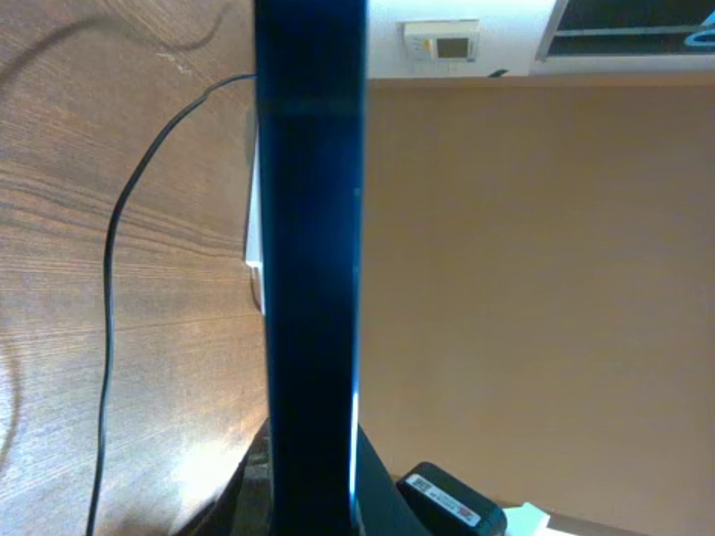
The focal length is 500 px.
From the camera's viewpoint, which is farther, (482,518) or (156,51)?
(156,51)

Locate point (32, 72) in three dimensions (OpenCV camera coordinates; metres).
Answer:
(-0.197, -0.119, 0.283)

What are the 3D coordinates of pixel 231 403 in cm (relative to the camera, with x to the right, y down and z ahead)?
(-16.4, 17.7, 63.4)

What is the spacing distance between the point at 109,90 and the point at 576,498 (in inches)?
40.02

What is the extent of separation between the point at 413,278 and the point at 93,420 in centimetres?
74.4

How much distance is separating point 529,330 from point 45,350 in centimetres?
86.1

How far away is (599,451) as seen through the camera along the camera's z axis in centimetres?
95.3

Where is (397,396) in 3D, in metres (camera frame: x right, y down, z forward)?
(0.081, 0.263, 1.030)

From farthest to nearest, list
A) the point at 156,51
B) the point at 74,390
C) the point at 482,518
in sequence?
the point at 156,51
the point at 74,390
the point at 482,518

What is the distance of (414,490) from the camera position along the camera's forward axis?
20.4cm

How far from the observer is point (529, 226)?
99.3 cm

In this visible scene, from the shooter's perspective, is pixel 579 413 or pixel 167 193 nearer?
pixel 167 193

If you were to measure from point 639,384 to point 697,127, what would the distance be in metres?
0.48

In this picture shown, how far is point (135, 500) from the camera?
43.8cm

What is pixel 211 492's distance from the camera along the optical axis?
23.60 inches

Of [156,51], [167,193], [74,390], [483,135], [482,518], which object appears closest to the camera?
[482,518]

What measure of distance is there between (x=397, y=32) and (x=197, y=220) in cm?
54.7

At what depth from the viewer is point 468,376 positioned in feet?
3.29

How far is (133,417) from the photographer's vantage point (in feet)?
1.39

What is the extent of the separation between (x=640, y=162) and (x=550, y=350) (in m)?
0.39

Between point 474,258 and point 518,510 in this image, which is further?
point 474,258

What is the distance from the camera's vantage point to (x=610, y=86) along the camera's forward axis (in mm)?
980

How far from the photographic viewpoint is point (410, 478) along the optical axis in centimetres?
20.9
